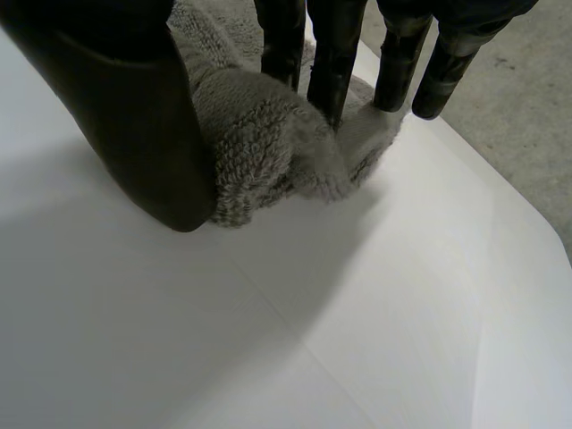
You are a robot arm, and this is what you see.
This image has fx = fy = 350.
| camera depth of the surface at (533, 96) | 49 centimetres |
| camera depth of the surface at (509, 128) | 52 centimetres |
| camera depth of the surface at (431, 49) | 54 centimetres |
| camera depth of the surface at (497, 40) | 49 centimetres |
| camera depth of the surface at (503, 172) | 54 centimetres |
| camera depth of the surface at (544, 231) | 47 centimetres |
